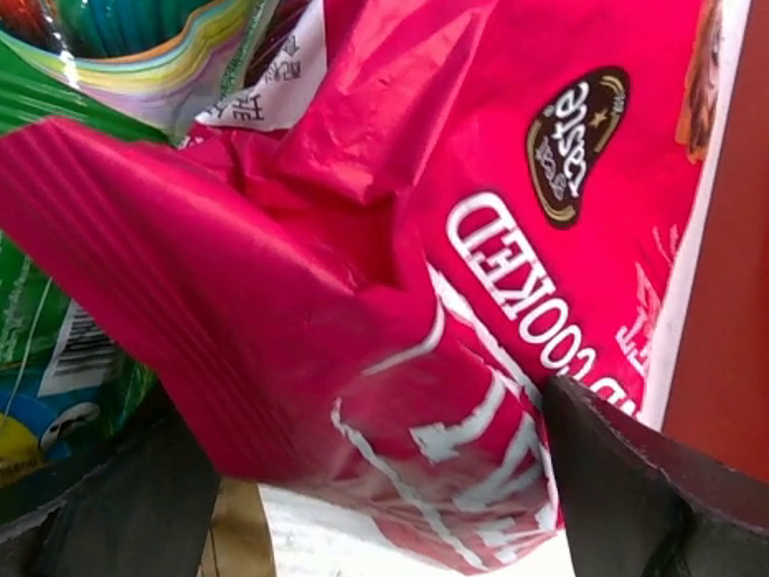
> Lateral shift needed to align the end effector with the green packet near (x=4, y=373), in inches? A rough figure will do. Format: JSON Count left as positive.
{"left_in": 2}
